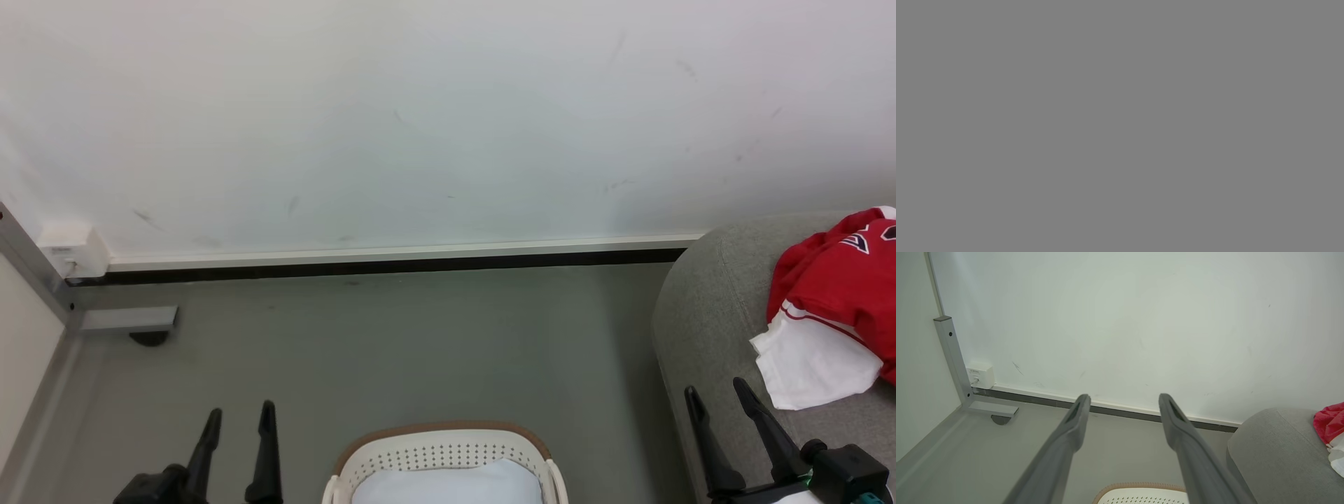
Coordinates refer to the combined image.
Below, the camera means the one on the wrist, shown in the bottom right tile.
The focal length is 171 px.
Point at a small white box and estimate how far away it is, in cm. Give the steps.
Position in the image: (980, 375)
Opposite edges: (979, 362), (981, 387)
Size in the image = √((981 - 979)² + (387 - 362)²) = 25 px
True size ≈ 9.9 cm
Distance = focal length · true size / size in the image = 171 · 9.9 / 25 = 67.7 cm
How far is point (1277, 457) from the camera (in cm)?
44.6
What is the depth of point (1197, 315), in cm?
57.7
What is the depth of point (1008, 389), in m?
0.710
